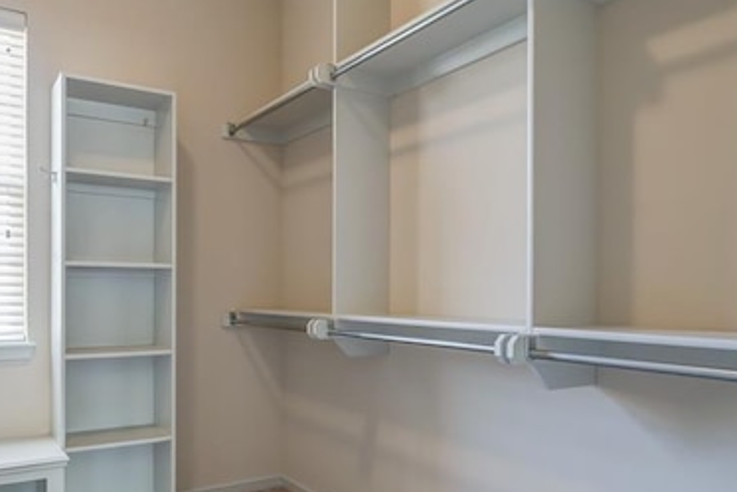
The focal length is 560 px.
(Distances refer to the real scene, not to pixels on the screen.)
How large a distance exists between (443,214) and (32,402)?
80.6 inches

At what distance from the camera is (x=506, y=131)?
2.05 meters

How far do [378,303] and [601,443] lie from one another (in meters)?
1.01

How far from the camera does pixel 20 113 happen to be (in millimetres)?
2468

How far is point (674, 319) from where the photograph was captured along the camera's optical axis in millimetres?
1576

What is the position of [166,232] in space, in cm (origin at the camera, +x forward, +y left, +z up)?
(265, 100, 7)

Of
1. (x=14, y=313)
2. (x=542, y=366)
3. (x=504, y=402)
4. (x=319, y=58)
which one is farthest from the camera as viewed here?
(x=319, y=58)

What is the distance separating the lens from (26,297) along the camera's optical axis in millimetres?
2399

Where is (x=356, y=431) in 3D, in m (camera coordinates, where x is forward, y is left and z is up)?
(2.62, 0.07, -0.89)

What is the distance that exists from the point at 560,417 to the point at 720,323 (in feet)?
1.75

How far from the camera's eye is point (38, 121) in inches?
98.1

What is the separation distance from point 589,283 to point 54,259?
217 centimetres

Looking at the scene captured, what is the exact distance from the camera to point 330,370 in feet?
9.19

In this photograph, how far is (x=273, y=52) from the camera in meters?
3.35

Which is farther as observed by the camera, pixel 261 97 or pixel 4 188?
pixel 261 97

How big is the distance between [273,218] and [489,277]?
154cm

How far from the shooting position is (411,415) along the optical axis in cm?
233

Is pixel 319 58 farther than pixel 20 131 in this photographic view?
Yes

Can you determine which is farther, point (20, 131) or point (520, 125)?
point (20, 131)

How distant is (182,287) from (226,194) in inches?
22.6

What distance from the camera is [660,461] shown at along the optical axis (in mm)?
1574

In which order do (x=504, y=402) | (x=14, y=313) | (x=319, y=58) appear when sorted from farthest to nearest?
(x=319, y=58)
(x=14, y=313)
(x=504, y=402)

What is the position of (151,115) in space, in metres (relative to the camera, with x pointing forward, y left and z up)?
(2.81, 1.13, 0.67)
